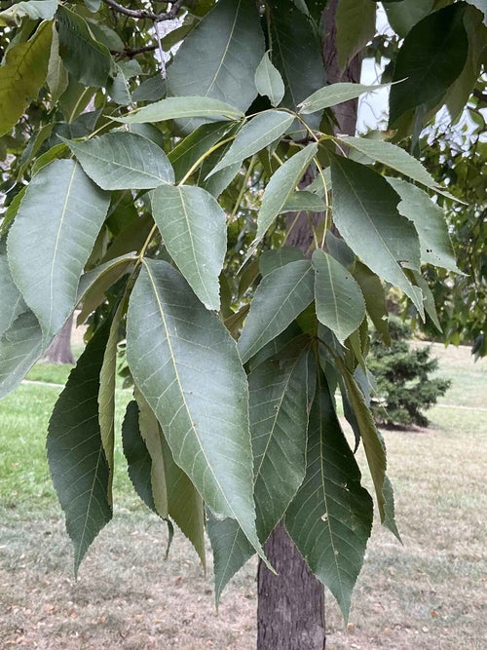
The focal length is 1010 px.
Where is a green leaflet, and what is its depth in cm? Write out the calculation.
Location: (194, 389)
Endpoints: (147, 260), (261, 555)
Size in the image = √((261 - 147)² + (555 - 260)²) = 316 px
True size ≈ 17.0 cm
Distance from the camera = focal length · true size / size in the image = 1010 · 17.0 / 316 = 54.3 cm
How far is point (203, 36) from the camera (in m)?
0.59
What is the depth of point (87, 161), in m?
0.56
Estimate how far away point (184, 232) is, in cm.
54.7
